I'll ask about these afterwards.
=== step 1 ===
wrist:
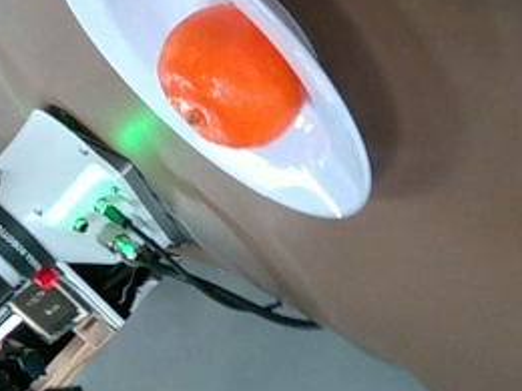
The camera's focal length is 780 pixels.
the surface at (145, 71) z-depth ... 0.495 m
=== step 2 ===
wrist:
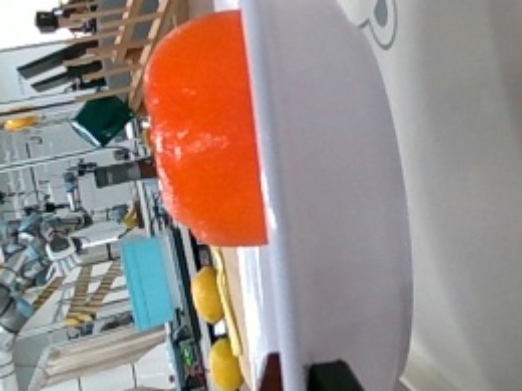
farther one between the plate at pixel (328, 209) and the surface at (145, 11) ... the surface at (145, 11)
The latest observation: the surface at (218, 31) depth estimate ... 0.206 m
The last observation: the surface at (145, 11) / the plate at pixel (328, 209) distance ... 1.018 m
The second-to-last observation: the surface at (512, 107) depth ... 0.312 m
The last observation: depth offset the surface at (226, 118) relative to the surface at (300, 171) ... 0.044 m
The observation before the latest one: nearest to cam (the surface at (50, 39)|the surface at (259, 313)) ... the surface at (50, 39)
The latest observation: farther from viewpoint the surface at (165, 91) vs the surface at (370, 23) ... the surface at (370, 23)
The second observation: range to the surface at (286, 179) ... 0.146 m
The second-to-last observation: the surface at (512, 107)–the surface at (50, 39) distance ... 0.503 m
